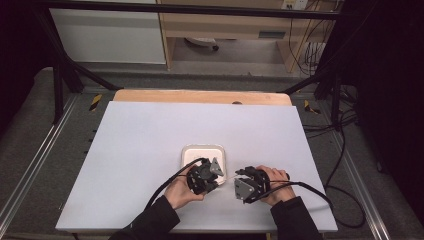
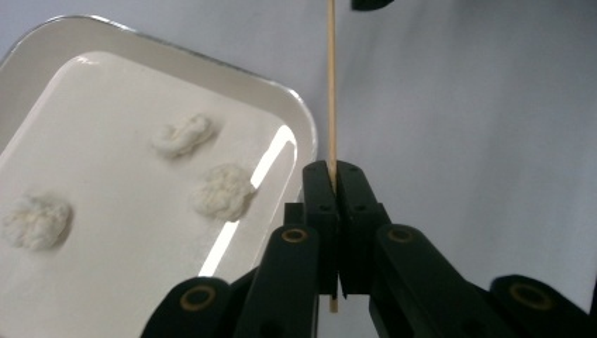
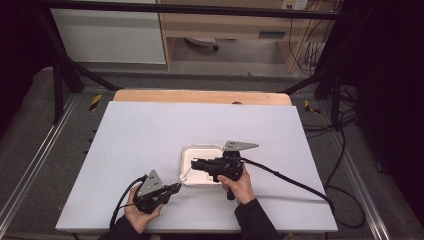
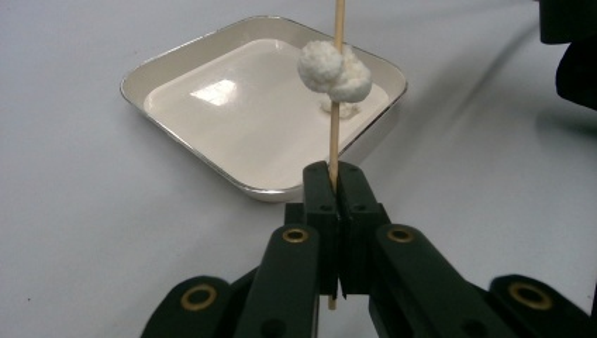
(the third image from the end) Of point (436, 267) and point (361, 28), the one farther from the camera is point (361, 28).
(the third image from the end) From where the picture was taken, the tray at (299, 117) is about 136mm away.
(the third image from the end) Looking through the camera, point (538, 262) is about 131mm away.
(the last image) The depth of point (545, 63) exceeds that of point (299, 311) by 219mm.
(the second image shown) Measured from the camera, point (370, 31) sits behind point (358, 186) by 72mm.
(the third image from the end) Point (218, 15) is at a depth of 165mm.
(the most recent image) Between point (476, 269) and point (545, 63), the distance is 234mm.
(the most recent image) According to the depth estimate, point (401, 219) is 159mm from the camera.
